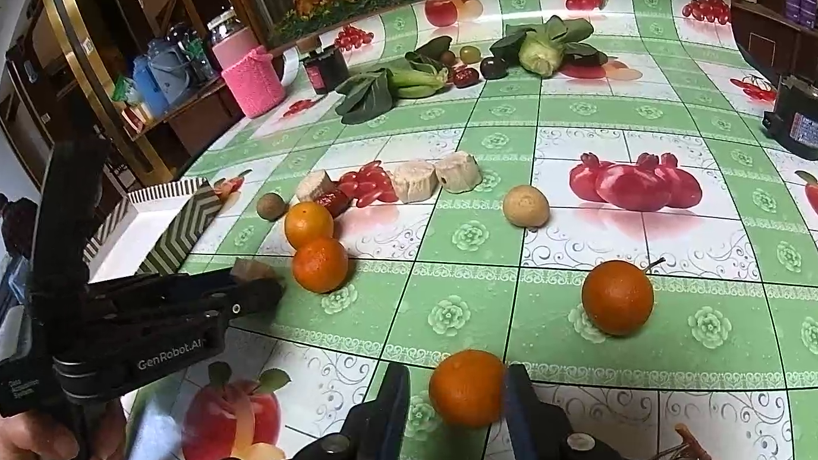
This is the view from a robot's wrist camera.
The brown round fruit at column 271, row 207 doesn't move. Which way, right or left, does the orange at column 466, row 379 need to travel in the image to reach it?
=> left
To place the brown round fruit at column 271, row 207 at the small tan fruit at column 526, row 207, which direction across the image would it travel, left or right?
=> right
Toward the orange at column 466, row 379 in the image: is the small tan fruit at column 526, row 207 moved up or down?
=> down
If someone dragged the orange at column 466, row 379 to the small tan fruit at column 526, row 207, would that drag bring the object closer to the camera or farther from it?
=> farther
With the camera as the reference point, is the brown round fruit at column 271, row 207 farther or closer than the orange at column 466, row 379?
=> farther
